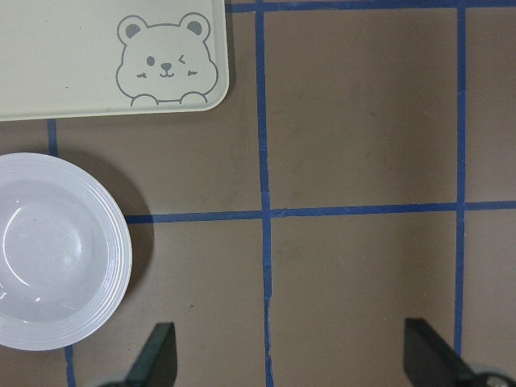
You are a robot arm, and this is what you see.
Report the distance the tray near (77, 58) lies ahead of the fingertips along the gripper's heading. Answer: about 0.289 m
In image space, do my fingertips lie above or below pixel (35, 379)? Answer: above
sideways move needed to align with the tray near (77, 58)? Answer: 0.221 m to the left
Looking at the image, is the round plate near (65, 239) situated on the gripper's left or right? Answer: left
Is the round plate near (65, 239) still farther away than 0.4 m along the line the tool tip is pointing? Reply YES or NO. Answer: NO
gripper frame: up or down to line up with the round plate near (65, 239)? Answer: down
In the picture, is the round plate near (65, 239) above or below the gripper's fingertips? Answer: above
